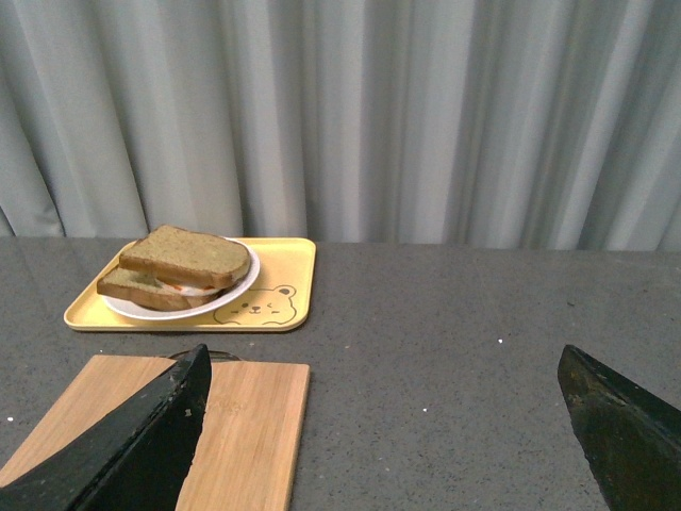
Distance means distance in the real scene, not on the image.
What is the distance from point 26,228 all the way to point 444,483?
78.5 centimetres

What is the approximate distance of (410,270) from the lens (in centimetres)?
64.7

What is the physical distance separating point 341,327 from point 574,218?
0.442 meters

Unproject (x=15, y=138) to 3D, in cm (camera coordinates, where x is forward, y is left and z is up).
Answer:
(64.9, 50.4, 18.9)

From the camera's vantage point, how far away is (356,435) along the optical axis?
1.285 feet

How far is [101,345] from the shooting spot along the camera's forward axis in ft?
1.669

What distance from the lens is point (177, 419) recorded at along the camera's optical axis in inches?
3.23

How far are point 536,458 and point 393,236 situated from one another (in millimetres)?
454

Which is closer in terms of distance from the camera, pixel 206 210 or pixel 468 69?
pixel 468 69

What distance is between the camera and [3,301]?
1.949 feet

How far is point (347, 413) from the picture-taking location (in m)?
0.413

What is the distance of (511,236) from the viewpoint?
721 mm

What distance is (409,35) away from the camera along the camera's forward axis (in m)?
0.595

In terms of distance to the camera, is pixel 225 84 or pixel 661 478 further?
pixel 225 84

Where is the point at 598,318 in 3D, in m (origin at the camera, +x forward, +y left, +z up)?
(0.539, -0.330, -0.074)

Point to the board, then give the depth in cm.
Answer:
(246, 427), 37.6 cm

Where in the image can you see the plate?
(239, 293)

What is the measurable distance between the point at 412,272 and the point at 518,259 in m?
0.180

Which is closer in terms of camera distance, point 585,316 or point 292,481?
point 292,481
